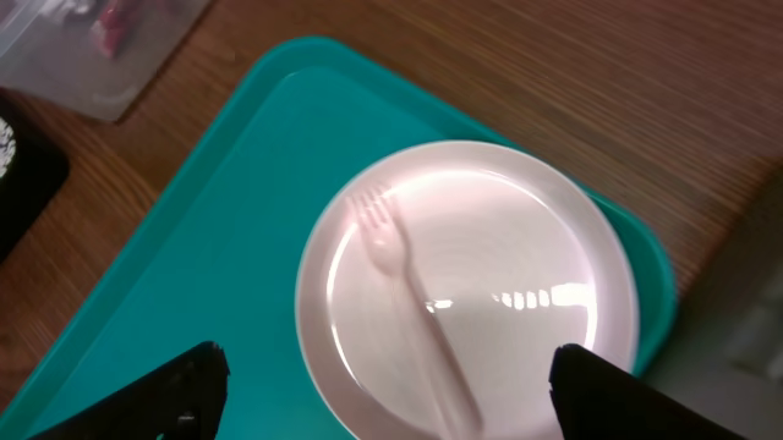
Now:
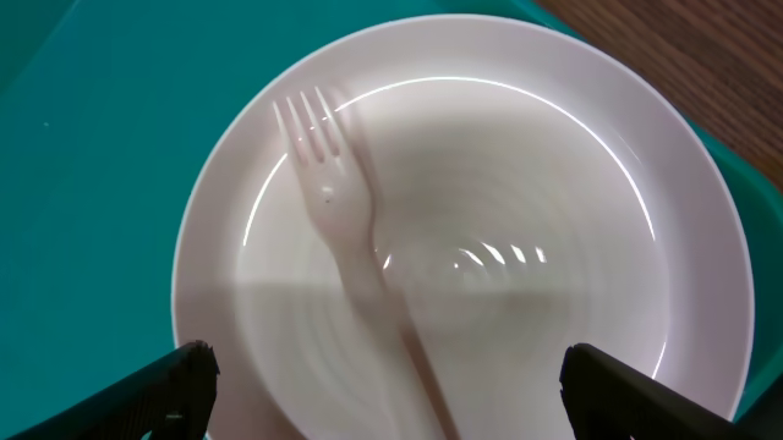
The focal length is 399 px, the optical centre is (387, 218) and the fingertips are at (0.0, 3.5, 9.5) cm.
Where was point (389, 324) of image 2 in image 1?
[424, 326]
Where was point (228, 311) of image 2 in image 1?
[325, 322]
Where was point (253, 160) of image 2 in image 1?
[337, 230]
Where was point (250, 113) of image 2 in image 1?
[334, 204]
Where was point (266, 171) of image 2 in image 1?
[344, 235]
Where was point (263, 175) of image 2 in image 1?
[342, 238]
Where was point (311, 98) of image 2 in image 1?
[368, 192]
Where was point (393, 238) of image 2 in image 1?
[421, 269]
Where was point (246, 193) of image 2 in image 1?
[334, 249]
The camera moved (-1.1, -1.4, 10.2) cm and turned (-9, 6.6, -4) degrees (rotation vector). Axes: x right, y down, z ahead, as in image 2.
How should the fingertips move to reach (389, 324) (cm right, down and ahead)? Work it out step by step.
In image 1: (424, 326)
Lens distortion: small
Without the rotation = (424, 326) rotated by (9, -6.6, 4) degrees = (372, 261)
Parallax in y = 261 - 324 = -63 px
Pixels from centre = 261 - 218 = 43 px
Depth = (focal length · move down - pixels from centre · move ahead) / parallax = (399 · (-1.4) - 43 · 10.2) / (-63) = (-558.6 - 438.6) / (-63) = -997.2 / (-63) = 15.8 cm
Right of the camera = (x - centre x) · depth / focal length = (389 - 387) · 15.8 / 399 = 0.1 cm
Down from the camera = (y - centre y) · depth / focal length = (324 - 218) · 15.8 / 399 = 4.2 cm
From the fingertips = (right, down, depth) - fingertips = (0.1, 4.2, 15.8) - (0.0, 3.5, 9.5) = (0.1, 0.7, 6.3) cm
Between the fingers? no
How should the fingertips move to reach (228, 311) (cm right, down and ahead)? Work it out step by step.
In image 1: (325, 322)
Lens distortion: small
Without the rotation = (325, 322) rotated by (9, -6.6, 4) degrees = (274, 253)
Parallax in y = 253 - 311 = -58 px
Pixels from centre = 253 - 218 = 35 px
Depth = (focal length · move down - pixels from centre · move ahead) / parallax = (399 · (-1.4) - 35 · 10.2) / (-58) = (-558.6 - 357) / (-58) = -915.6 / (-58) = 15.8 cm
Right of the camera = (x - centre x) · depth / focal length = (228 - 387) · 15.8 / 399 = -6.3 cm
Down from the camera = (y - centre y) · depth / focal length = (311 - 218) · 15.8 / 399 = 3.7 cm
From the fingertips = (right, down, depth) - fingertips = (-6.3, 3.7, 15.8) - (0.0, 3.5, 9.5) = (-6.3, 0.2, 6.3) cm
Between the fingers? no
